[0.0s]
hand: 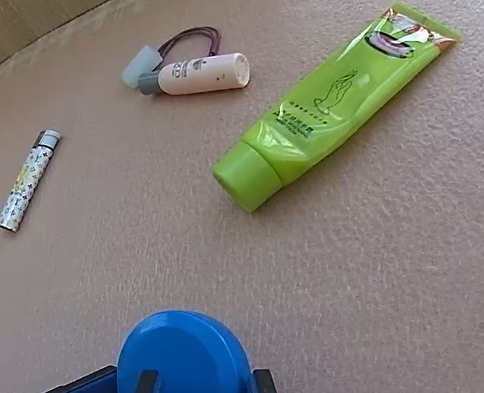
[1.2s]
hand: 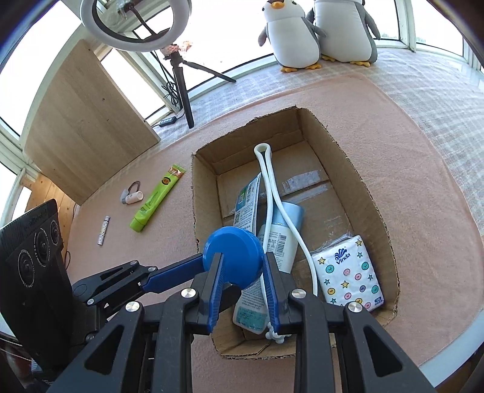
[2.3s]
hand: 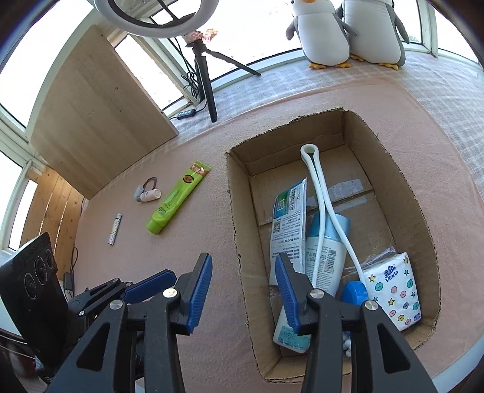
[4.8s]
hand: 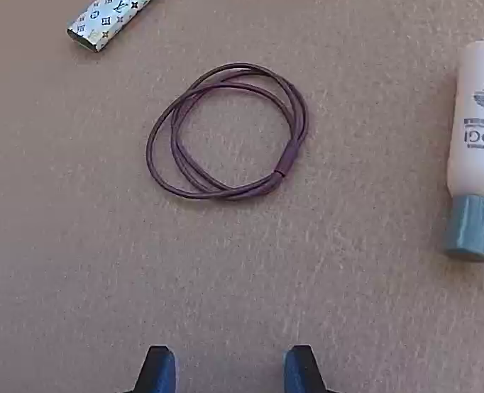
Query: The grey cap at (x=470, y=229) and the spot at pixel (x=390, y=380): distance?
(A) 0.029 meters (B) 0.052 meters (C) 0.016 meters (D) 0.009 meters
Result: B
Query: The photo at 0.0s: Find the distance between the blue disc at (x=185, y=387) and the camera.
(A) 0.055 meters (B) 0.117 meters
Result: B
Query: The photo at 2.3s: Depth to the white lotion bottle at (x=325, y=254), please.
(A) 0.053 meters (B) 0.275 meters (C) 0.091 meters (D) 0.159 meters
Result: D
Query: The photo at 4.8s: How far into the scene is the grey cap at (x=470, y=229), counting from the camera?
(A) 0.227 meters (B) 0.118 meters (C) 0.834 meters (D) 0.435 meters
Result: B
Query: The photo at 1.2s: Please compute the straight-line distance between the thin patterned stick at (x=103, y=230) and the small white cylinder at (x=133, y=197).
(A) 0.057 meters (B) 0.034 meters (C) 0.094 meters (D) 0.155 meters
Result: D
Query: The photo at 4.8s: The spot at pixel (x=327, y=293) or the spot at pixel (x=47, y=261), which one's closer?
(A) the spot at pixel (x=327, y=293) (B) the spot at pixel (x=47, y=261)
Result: A
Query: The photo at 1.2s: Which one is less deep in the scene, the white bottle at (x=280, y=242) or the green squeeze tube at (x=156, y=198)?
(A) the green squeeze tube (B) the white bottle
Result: B
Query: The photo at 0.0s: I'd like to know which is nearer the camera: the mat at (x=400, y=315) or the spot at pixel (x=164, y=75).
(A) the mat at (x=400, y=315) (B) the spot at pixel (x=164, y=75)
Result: A
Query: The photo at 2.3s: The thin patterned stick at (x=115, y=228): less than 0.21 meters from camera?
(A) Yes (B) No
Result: B
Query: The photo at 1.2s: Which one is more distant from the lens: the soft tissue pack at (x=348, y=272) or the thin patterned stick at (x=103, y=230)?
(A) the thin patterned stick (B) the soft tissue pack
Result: A
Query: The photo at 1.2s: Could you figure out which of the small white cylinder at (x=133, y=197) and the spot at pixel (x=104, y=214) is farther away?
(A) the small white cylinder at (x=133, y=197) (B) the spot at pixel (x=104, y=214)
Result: B
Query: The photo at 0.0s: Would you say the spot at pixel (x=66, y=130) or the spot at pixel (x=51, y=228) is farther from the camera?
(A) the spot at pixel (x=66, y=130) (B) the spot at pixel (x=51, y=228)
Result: A
